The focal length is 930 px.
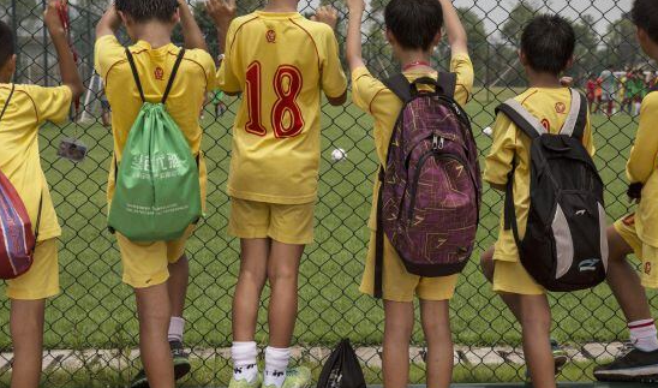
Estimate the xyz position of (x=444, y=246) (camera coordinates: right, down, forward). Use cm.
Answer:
(41, 19, 332)

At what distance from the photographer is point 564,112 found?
3.52 meters

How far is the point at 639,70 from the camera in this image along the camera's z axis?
7529 millimetres

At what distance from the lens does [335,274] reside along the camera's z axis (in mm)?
6561

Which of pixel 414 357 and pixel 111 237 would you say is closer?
pixel 414 357

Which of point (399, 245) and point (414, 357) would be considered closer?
point (399, 245)

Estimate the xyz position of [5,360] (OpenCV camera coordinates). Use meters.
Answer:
(-1.69, 0.87, 4.88)

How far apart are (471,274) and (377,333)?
4.97ft

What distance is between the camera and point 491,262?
12.6 feet

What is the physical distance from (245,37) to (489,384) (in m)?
1.77

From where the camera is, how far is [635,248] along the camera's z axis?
12.5 feet

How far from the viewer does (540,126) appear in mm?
3466

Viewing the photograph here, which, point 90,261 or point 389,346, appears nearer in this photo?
point 389,346

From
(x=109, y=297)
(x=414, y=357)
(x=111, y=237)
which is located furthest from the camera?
(x=111, y=237)

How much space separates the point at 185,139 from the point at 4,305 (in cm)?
290

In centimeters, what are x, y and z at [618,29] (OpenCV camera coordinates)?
(175, -99, 561)

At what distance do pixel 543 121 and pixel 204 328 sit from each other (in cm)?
270

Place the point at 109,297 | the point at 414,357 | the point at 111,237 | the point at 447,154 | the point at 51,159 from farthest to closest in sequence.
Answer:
the point at 51,159 → the point at 111,237 → the point at 109,297 → the point at 414,357 → the point at 447,154

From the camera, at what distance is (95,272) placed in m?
6.75

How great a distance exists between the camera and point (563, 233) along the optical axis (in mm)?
3403

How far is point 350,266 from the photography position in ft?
22.6

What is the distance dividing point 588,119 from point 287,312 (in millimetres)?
1401

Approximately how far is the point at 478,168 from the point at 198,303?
9.60ft
